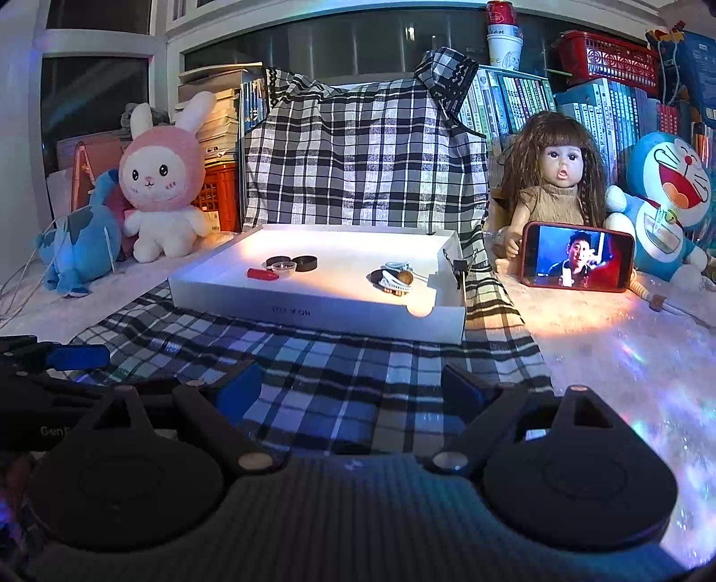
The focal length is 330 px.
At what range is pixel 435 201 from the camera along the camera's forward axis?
18.65 inches

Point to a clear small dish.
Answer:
(283, 267)

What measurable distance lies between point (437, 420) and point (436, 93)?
0.45 meters

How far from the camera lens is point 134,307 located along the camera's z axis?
33.5cm

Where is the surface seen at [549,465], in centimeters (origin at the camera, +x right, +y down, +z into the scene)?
(3.7, 3.5, 4.9)

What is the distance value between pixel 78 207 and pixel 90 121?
0.27m

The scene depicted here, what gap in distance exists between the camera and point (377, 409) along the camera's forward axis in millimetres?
206

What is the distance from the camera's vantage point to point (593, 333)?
26.4cm

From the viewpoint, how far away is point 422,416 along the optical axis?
199 mm

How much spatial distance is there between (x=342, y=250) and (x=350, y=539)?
17.42 inches

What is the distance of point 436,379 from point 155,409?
0.643ft

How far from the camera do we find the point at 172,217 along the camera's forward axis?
0.51 meters

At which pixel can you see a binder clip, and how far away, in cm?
(458, 267), 33.3 cm

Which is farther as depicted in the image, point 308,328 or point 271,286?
point 271,286

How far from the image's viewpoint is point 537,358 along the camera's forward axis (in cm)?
22.7

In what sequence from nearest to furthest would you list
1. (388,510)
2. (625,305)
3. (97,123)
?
(388,510), (625,305), (97,123)

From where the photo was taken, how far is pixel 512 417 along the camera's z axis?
2.76 inches

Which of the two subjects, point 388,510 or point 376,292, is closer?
point 388,510

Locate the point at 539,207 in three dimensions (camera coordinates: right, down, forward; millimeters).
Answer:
(260, -108, 408)
